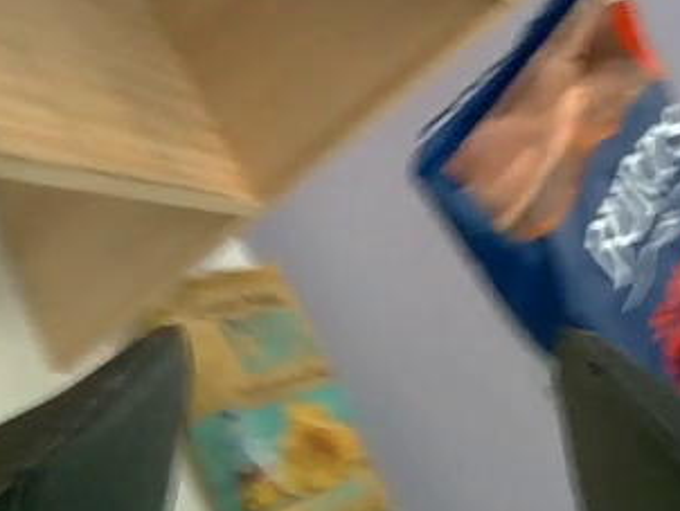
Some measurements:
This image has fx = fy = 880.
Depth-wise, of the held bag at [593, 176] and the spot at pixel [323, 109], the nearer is the held bag at [593, 176].
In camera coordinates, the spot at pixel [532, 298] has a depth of 9 inches.
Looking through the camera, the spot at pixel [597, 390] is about 5 inches away.
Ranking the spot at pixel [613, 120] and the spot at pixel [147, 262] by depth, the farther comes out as the spot at pixel [147, 262].
